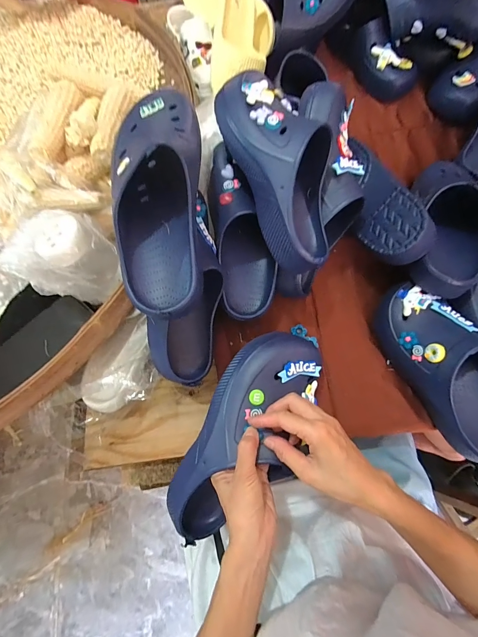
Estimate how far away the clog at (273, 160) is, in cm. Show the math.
Edges: (245, 71), (324, 262)
Actual size: about 26.3 cm
Size in pixels = sqrt((324 - 245)^2 + (262 - 71)^2) = 207 px
Focal length: about 310 px
Distance from the camera = focal length * actual size / size in pixels = 310 * 26.3 / 207 = 39.4 cm
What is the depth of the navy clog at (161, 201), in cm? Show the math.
Edges: (156, 91), (156, 316)
Actual size: about 26.2 cm
Size in pixels = 316 - 91 = 225 px
Distance from the camera = focal length * actual size / size in pixels = 310 * 26.2 / 225 = 36.1 cm
